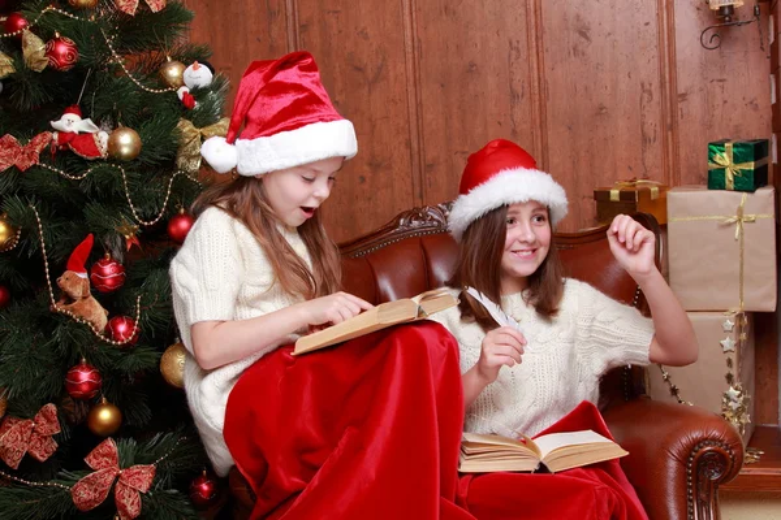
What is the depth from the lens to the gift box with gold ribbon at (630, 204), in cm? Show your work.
Opposite edges: (593, 200), (666, 202)
Real size parallel to the image plane: about 20.7 cm
Apparent size = sqrt((666 - 593)^2 + (202 - 200)^2) = 73 px
Focal length: about 940 px
Depth = focal length * real size / apparent size = 940 * 20.7 / 73 = 266.5 cm
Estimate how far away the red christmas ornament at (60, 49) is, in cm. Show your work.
Opposite edges: (59, 33), (59, 70)
Real size parallel to the image plane: about 8.0 cm
Apparent size = 70 - 33 = 37 px
Depth = focal length * real size / apparent size = 940 * 8.0 / 37 = 203.2 cm
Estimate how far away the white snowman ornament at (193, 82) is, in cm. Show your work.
Opposite edges: (209, 64), (182, 104)
Real size parallel to the image plane: about 11.1 cm
Apparent size = sqrt((209 - 182)^2 + (104 - 64)^2) = 48 px
Depth = focal length * real size / apparent size = 940 * 11.1 / 48 = 217.4 cm
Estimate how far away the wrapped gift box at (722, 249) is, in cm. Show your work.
Opposite edges: (722, 190), (722, 311)
Real size parallel to the image plane: about 32.9 cm
Apparent size = 311 - 190 = 121 px
Depth = focal length * real size / apparent size = 940 * 32.9 / 121 = 255.6 cm
